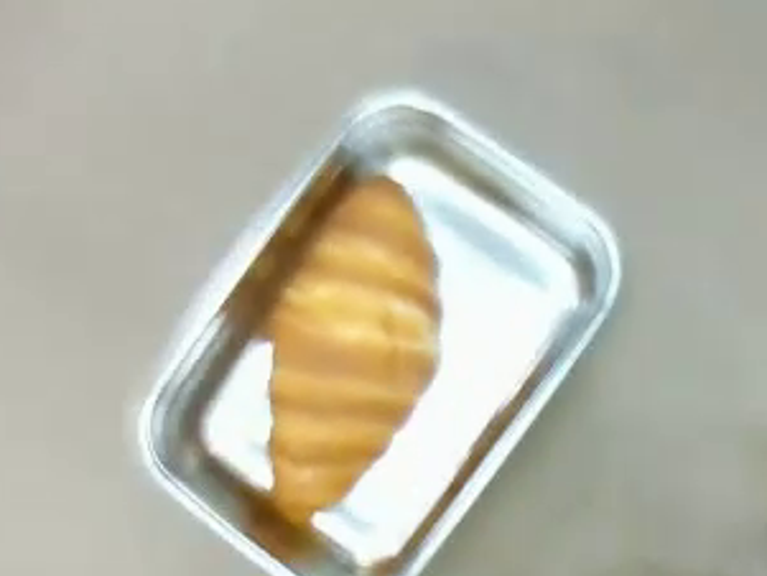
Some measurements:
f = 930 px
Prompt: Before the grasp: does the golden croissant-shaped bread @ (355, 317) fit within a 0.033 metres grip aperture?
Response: no

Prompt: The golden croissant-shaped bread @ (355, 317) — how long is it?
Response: 0.122 metres

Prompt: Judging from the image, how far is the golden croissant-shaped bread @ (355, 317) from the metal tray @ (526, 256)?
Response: 0.085 metres

